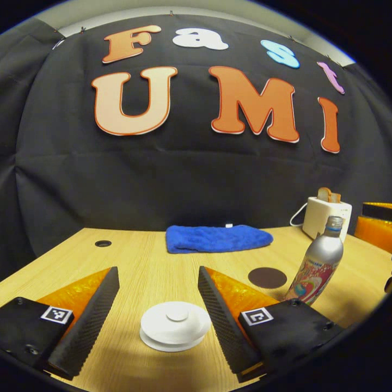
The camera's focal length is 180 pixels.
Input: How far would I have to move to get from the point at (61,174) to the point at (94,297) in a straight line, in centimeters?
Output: 62.6 cm or so.
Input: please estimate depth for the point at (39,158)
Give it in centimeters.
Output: Roughly 44.4 cm from the viewpoint.
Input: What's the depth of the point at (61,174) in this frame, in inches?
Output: Around 19.6 in.
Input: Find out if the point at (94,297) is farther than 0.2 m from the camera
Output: No
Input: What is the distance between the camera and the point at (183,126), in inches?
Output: 21.6 in, roughly.
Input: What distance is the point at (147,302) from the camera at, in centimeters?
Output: The camera is 25.4 cm from the point at (147,302).
